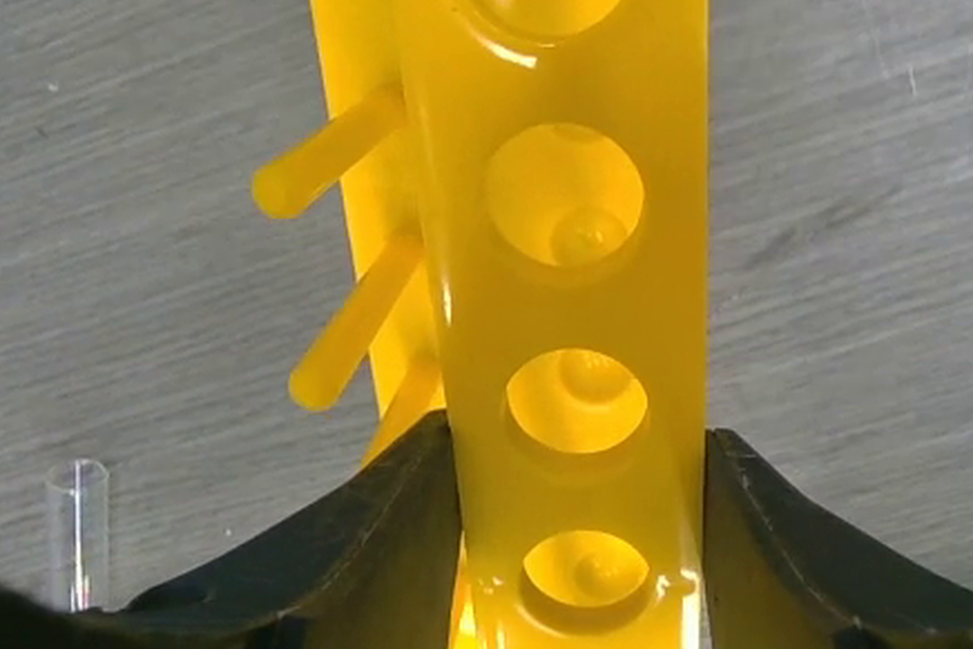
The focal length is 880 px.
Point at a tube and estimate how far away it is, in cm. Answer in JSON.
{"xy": [81, 576], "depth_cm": 26.0}
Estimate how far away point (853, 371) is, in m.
0.225
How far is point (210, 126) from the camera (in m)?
0.201
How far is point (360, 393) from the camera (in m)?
0.231
